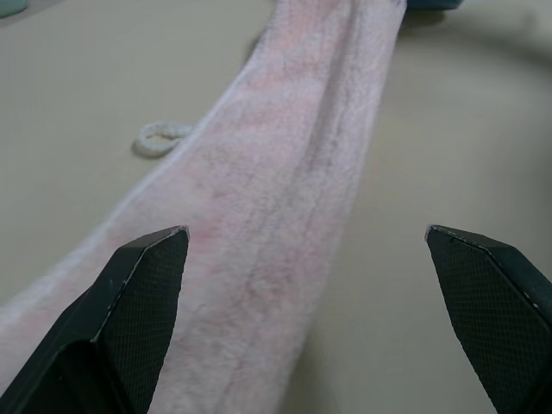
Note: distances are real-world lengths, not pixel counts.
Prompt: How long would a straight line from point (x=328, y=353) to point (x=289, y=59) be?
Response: The real-world distance between point (x=328, y=353) and point (x=289, y=59) is approximately 20.0 centimetres.

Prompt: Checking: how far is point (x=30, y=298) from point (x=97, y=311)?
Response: The estimated distance from point (x=97, y=311) to point (x=30, y=298) is 11.4 centimetres.

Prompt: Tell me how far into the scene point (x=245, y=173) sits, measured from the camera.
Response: The distance from the camera to point (x=245, y=173) is 18.6 centimetres.

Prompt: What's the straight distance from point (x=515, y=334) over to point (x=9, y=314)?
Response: Going straight from point (x=515, y=334) to point (x=9, y=314) covers 17.5 centimetres.

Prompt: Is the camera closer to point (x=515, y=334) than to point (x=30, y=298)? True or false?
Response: true

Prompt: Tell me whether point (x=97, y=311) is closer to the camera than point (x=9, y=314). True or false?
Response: true

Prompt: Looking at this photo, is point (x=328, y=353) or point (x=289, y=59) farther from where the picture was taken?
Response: Between point (x=289, y=59) and point (x=328, y=353), the one that lies farther from the camera is point (x=289, y=59).

